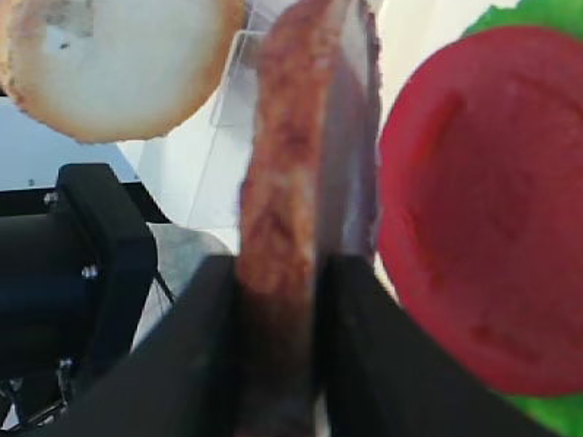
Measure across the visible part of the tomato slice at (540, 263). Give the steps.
Physical span ≈ 8.1 cm
Opposite edges: (540, 28), (540, 395)
Apparent span = 395 − 28 = 367 px
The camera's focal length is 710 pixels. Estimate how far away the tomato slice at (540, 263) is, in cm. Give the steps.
Depth = focal length × physical span ÷ apparent span = 710 × 8.1 ÷ 367 = 15.7 cm
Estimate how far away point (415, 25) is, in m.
0.226
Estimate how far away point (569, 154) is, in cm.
15.1
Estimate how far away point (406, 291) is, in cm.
18.7
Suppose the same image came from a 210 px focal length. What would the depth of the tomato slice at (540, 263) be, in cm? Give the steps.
Depth = focal length × physical span ÷ apparent span = 210 × 8.1 ÷ 367 = 4.6 cm
